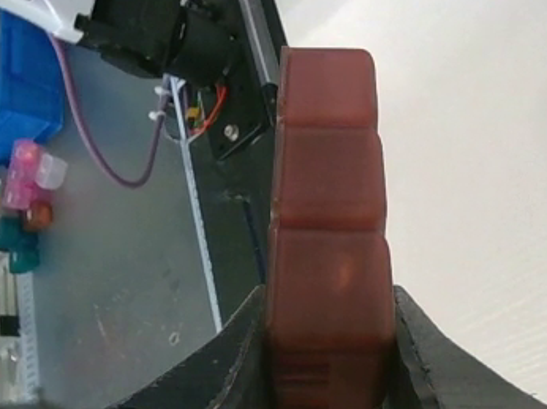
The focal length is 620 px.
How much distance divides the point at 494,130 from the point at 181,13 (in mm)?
296

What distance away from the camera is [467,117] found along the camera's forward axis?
0.41 meters

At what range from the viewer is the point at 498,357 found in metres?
0.36

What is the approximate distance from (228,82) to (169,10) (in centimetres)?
9.2

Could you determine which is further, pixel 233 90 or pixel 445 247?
pixel 233 90

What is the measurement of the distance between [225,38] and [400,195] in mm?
243

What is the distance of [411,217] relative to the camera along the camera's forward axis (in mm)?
426

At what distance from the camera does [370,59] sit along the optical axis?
0.15 meters

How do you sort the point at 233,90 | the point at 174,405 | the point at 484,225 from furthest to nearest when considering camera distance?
the point at 233,90, the point at 484,225, the point at 174,405

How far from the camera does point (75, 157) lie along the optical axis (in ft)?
2.66

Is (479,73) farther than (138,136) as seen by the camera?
No

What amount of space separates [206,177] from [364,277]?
0.50 m

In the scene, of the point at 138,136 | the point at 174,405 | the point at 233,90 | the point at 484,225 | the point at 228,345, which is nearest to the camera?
the point at 174,405

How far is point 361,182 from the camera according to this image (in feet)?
0.41

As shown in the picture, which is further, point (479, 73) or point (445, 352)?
point (479, 73)

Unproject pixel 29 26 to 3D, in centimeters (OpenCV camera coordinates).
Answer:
(-31.7, -23.3, 85.1)

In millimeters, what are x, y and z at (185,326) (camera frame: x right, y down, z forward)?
(-81, 114, 585)

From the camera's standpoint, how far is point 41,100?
0.83m

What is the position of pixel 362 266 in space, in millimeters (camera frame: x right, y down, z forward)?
(17, 11, 114)

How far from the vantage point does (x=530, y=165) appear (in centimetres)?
36.8

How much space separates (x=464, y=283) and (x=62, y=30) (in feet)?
1.16

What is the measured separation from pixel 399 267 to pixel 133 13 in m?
0.29

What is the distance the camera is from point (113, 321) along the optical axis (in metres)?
0.68
